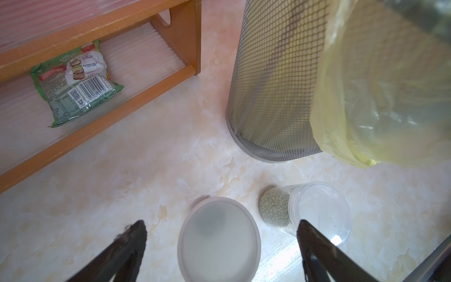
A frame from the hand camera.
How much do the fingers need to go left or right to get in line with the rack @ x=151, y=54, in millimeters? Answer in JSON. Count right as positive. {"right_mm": -158}
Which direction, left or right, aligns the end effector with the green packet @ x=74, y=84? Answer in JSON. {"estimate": "left"}
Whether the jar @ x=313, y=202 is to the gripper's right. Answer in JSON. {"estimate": true}
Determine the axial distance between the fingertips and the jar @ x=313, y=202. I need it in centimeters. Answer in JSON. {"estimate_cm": 6.5}
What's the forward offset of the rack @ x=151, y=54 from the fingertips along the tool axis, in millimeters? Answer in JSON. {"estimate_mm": 327}
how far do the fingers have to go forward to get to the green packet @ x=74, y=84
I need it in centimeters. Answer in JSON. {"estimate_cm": 20.5}
